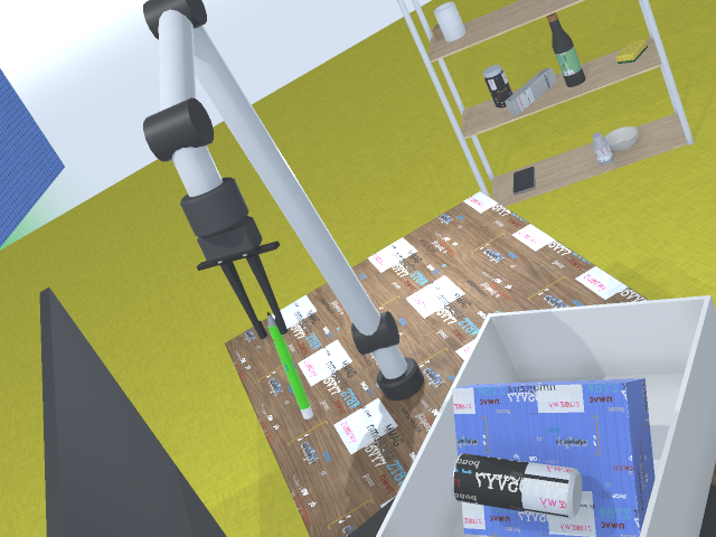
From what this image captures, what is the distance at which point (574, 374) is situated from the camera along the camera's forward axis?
135.4cm

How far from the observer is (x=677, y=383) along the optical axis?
4.138 feet

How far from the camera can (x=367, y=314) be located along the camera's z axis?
55.96 inches

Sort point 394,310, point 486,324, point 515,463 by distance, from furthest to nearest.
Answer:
point 394,310, point 486,324, point 515,463

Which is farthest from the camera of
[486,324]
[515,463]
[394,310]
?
[394,310]

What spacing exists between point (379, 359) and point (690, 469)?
1.729 ft

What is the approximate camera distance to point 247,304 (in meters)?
1.102

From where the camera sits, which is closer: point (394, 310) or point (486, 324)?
point (486, 324)

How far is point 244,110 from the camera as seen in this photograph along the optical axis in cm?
121.3

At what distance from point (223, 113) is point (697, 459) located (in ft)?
2.254

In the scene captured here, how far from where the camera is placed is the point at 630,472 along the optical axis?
1.037m

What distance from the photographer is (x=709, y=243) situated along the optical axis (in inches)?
99.89

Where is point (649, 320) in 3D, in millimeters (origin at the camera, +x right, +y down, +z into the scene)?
(367, 66, 1242)

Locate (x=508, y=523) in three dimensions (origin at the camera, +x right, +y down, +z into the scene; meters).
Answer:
(0.172, 0.291, 1.118)

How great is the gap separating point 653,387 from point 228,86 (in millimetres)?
665

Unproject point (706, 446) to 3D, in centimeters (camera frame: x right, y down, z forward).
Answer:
(39.2, 20.1, 111.2)

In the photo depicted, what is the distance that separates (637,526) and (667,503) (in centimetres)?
5.6

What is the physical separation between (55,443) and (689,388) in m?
0.785

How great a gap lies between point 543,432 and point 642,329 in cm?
24.7

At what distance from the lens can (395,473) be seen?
1357mm

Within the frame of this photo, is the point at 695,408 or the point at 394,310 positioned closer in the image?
the point at 695,408

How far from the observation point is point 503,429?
1.123 m

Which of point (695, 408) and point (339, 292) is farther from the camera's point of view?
point (339, 292)
